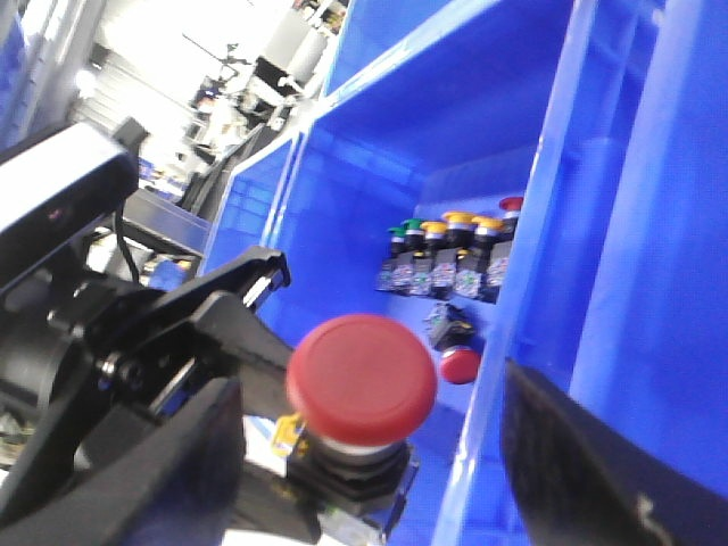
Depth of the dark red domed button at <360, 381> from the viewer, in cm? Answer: 14.0
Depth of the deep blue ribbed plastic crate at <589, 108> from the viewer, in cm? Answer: 22.8
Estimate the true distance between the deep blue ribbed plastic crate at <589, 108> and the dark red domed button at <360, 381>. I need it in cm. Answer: 15.8
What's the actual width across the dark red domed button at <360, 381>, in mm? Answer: 38
